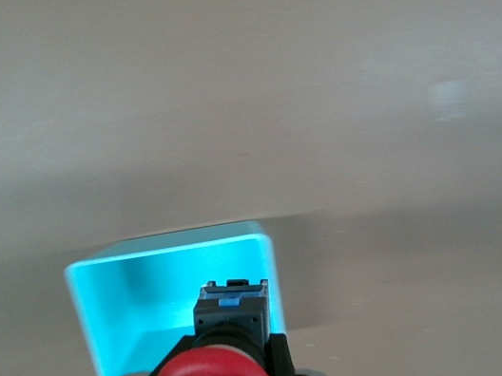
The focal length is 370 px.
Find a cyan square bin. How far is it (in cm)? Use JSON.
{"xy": [135, 291], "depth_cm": 33.9}
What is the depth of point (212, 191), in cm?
31.9
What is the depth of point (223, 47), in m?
0.292
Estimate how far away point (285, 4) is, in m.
0.285
